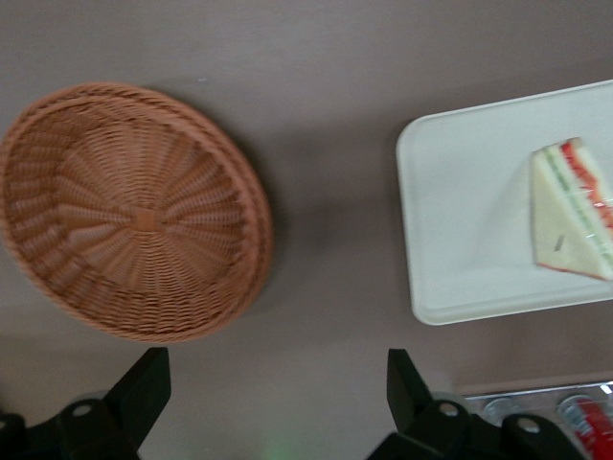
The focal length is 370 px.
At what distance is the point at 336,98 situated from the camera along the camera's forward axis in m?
0.38

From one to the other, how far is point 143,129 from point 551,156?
0.43 m

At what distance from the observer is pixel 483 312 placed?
18.93 inches

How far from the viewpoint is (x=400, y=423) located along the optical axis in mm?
124

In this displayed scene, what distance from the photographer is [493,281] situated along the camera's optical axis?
0.46 meters

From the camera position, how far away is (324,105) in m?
0.38

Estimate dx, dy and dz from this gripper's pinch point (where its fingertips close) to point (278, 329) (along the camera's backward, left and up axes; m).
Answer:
(-0.338, 0.030, -0.075)

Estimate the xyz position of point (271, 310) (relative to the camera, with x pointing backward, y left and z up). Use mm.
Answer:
(-490, 50, -100)

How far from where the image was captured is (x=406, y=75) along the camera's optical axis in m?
0.37

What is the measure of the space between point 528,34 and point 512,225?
0.653ft

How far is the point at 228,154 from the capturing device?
350 millimetres

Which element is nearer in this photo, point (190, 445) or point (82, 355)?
point (82, 355)

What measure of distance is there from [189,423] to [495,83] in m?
0.62

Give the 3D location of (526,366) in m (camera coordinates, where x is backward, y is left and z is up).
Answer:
(-0.519, -0.305, -0.185)

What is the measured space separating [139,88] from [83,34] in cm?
9.8

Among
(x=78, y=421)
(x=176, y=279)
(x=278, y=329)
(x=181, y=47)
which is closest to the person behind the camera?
(x=78, y=421)

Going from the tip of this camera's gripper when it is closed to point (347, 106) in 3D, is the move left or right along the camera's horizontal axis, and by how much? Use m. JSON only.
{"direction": "right", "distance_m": 0.051}

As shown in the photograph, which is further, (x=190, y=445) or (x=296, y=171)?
(x=190, y=445)

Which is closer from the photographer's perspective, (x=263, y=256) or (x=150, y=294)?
(x=263, y=256)

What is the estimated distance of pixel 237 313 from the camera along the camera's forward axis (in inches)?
16.63

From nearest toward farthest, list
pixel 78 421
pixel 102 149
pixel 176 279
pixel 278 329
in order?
pixel 78 421, pixel 102 149, pixel 176 279, pixel 278 329

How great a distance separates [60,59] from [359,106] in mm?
305

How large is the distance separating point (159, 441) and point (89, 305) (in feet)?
0.97

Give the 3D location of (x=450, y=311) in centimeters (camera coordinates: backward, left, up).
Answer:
(-48.2, -18.4, -10.0)

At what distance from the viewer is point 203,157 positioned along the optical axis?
0.40 metres

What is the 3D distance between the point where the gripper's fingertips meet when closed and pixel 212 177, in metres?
0.28

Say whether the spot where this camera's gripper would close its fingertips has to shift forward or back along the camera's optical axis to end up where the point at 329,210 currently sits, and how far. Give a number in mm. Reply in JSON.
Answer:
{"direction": "forward", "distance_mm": 267}
